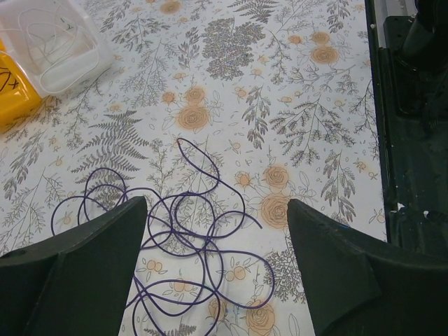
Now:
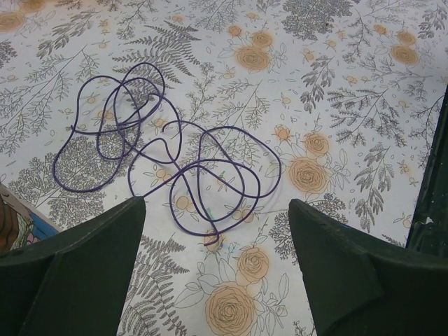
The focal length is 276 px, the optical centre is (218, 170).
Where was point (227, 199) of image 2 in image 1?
[216, 264]
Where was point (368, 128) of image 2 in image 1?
[316, 140]
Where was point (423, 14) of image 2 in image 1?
[327, 8]
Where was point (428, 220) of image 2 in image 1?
[399, 205]
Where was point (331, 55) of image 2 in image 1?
[260, 83]
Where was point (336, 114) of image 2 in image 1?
[284, 139]
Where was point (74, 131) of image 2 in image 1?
hidden
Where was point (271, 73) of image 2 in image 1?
[214, 125]
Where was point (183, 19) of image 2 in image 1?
[120, 106]
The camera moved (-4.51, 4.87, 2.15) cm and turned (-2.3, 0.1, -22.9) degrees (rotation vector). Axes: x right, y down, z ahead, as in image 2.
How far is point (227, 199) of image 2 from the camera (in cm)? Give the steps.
Match in image 1: (216, 264)
Lens distortion: small
Corrected for the turn = (216, 264) rotated by (2.3, -0.1, 22.9) degrees = (182, 244)
Shift in x = 182 − 227 = -45 px
Pixels from centre = 182 − 218 = -36 px
Depth = (focal length × move right − pixels from centre × move ahead) ÷ shift = (276 × (-4.51) − (-36) × 2.15) ÷ (-45) = (-1244.76 − (-77.4)) ÷ (-45) = -1167.36 ÷ (-45) = 25.9 cm
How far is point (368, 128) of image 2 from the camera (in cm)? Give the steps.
Match in image 1: (316, 140)
Lens distortion: small
Corrected for the turn = (316, 140) rotated by (2.3, -0.1, 22.9) degrees = (322, 170)
Shift in x = 322 − 368 = -46 px
Pixels from centre = 322 − 218 = 104 px
Depth = (focal length × move right − pixels from centre × move ahead) ÷ shift = (276 × (-4.51) − 104 × 2.15) ÷ (-46) = (-1244.76 − 223.6) ÷ (-46) = -1468.36 ÷ (-46) = 31.9 cm
